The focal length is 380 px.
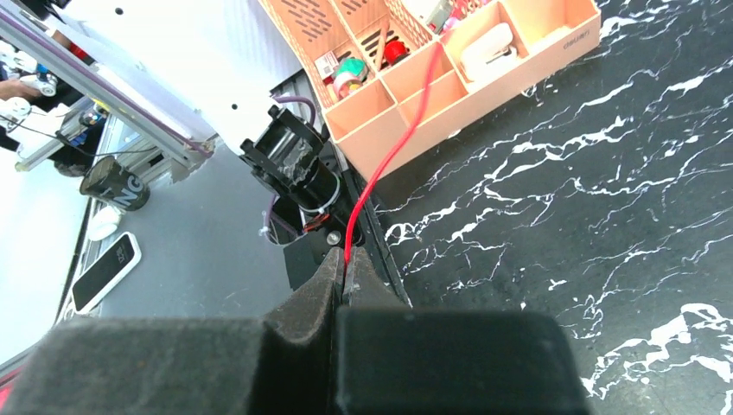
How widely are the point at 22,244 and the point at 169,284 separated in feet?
6.938

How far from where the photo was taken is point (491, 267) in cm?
36.7

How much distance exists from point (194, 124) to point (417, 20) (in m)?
0.477

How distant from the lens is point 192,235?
62.1 cm

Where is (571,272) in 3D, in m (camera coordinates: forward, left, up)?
(0.331, -0.182, -0.055)

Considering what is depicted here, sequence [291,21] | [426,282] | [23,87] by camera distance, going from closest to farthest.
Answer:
[426,282], [291,21], [23,87]

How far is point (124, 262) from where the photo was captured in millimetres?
651

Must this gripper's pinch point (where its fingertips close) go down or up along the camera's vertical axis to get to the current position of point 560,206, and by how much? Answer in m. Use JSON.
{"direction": "up", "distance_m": 0.023}

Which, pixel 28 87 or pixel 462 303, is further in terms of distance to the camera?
pixel 28 87

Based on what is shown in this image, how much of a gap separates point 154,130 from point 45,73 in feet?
2.731

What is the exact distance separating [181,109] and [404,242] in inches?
20.63

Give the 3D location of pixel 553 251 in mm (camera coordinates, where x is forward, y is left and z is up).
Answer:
(347, -174, -37)

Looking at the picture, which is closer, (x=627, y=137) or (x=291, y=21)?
(x=627, y=137)

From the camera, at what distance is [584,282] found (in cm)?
32.3

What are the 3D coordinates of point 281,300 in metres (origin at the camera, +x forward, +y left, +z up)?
(0.466, 0.107, -0.111)

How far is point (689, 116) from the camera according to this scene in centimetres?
35.2

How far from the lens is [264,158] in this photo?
387mm

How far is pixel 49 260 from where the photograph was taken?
2.097 m

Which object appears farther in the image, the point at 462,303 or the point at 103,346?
the point at 462,303

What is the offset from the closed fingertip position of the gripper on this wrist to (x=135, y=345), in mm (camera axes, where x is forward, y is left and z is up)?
(-117, 12, 6)

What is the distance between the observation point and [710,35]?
1.259 ft

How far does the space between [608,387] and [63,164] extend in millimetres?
1600

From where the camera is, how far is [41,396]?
29 millimetres

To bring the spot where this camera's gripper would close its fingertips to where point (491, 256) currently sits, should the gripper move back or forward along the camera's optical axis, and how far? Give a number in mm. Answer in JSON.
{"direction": "forward", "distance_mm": 224}

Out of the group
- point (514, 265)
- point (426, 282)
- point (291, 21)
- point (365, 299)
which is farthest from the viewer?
point (291, 21)

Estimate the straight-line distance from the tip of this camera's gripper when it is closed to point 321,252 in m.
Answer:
0.329

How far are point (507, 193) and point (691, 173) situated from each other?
0.155m
